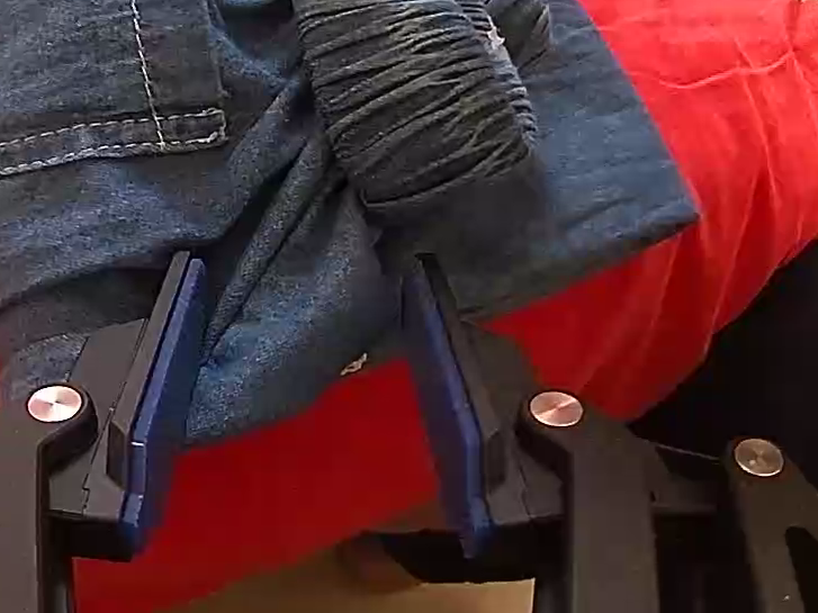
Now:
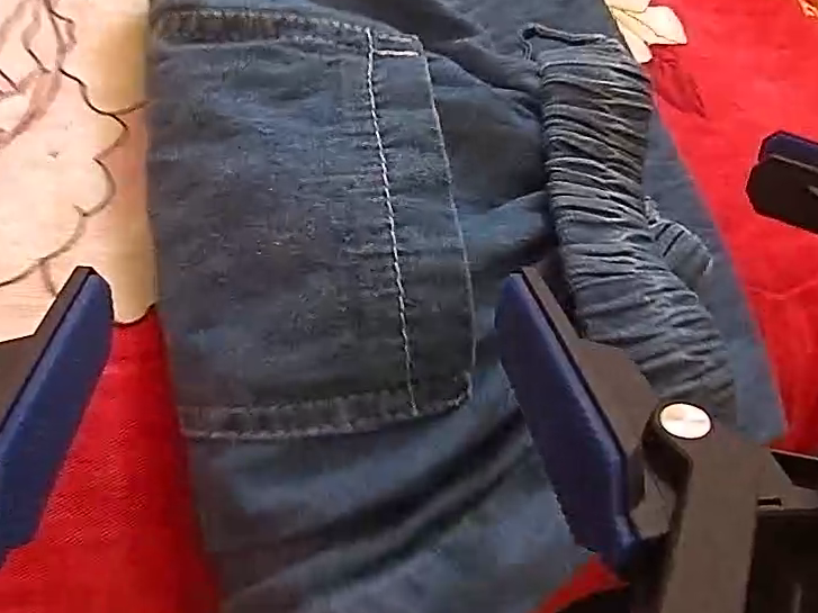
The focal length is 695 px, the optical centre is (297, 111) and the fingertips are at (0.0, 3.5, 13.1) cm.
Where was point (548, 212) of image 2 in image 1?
out of view
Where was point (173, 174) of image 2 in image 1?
out of view
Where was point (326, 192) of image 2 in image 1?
out of view
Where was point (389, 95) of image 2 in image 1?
out of view
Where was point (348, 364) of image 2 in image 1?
[85, 87]
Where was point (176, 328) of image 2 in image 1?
out of view
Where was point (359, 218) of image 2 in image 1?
out of view
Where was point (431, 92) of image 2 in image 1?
out of view
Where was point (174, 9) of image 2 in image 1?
out of view
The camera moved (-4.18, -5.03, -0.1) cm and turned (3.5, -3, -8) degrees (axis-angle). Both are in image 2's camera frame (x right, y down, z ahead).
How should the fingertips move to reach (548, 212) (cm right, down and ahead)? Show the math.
Match in image 1: out of view, so can't triangulate
Depth by eye: about 15.0 cm
Right of the camera: about 5.7 cm
Down from the camera: about 2.3 cm
From the fingertips = (right, down, depth) - fingertips = (5.7, 2.3, 15.0) - (0.0, 3.5, 13.1) = (5.7, -1.2, 1.9) cm
Would the fingertips close on that exact spot? no
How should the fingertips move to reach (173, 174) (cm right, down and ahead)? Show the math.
Match in image 1: out of view, so can't triangulate
Depth by eye: about 15.3 cm
Right of the camera = (x - centre x) * depth / focal length = (173 - 297) * 15.3 / 695 = -2.7 cm
Down from the camera = (y - centre y) * depth / focal length = (174 - 111) * 15.3 / 695 = 1.4 cm
From the fingertips = (right, down, depth) - fingertips = (-2.7, 1.4, 15.3) - (0.0, 3.5, 13.1) = (-2.7, -2.1, 2.2) cm
Would the fingertips close on that exact spot? no
